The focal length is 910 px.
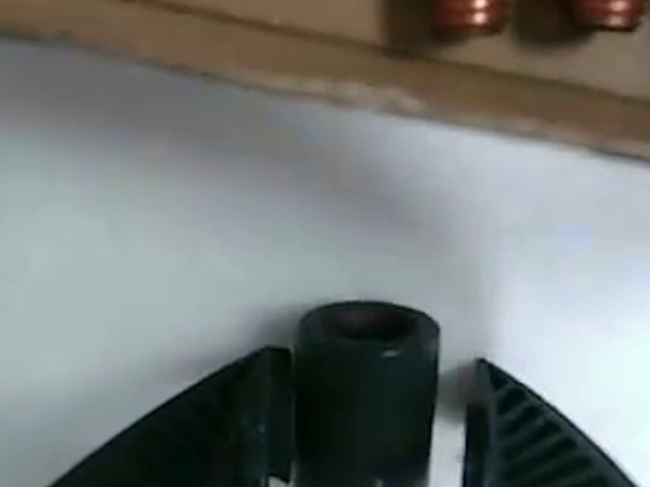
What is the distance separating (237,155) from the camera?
0.125 meters

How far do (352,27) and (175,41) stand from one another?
1.02 inches

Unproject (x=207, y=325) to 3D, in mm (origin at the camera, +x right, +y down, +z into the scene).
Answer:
(-17, 12, 135)

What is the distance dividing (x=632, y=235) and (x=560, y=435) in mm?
32

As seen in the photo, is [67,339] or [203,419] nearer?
[203,419]

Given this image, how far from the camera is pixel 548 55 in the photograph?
125 mm

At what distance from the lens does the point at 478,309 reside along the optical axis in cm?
13.2

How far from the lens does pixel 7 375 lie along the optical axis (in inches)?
5.45

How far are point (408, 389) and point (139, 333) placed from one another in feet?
0.137

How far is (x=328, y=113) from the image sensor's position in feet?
0.403

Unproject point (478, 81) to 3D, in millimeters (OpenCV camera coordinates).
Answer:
(20, -21, 118)

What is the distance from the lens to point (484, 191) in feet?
0.411

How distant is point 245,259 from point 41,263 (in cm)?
3.0

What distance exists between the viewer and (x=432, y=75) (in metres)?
0.117

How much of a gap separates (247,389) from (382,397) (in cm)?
1.8

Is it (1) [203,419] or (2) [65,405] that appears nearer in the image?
(1) [203,419]

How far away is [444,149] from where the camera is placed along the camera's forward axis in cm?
12.4

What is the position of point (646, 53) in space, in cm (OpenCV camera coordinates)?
(4.4, -2.6, 12.3)

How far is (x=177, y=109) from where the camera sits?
0.404ft

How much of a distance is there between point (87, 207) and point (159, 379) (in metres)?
0.029
